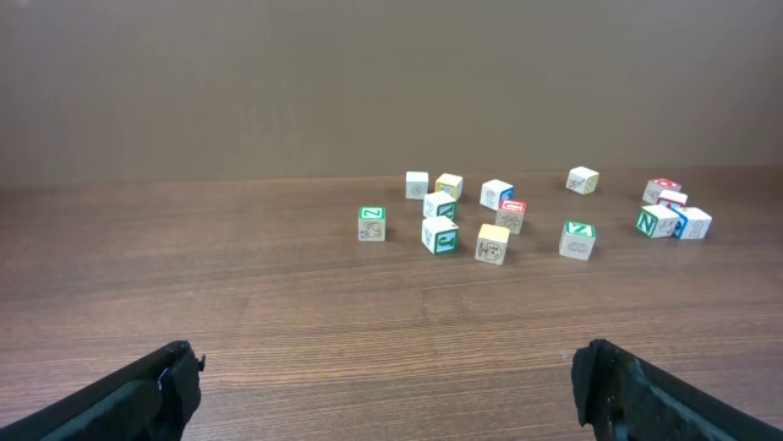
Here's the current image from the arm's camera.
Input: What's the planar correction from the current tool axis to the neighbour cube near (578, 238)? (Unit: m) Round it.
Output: 0.20 meters right; 0.13 meters down.
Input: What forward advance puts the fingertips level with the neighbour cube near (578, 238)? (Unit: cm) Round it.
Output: 31 centimeters.
